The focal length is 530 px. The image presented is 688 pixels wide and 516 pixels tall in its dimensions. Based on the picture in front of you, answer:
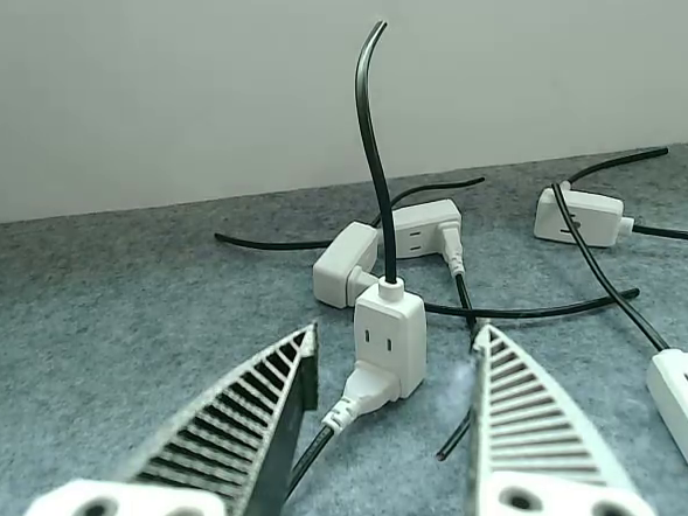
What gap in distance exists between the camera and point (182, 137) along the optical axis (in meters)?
0.426

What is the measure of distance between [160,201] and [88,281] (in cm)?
12.9

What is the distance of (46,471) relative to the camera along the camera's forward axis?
230mm

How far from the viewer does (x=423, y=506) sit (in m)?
0.204

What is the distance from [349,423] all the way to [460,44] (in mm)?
304

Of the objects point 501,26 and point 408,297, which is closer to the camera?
point 408,297

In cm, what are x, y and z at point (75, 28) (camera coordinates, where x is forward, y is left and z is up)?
(37.4, 18.9, 16.2)

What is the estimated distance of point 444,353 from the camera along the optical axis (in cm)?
26.8

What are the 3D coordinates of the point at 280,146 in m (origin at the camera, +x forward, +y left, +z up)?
(0.437, 0.052, 0.092)

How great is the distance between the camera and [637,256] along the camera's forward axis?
32.3 centimetres

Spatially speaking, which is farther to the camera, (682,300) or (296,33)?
(296,33)

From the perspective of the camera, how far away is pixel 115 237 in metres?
0.387

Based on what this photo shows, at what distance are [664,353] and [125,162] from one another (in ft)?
1.302

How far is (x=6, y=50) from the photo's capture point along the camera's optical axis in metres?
0.378

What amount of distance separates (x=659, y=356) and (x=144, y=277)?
29.2 centimetres

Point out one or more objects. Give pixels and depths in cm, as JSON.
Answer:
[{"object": "white plug", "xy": [367, 391], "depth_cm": 23.7}, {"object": "white socket", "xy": [390, 325], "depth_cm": 23.6}]

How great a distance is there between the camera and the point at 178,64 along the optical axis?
394mm
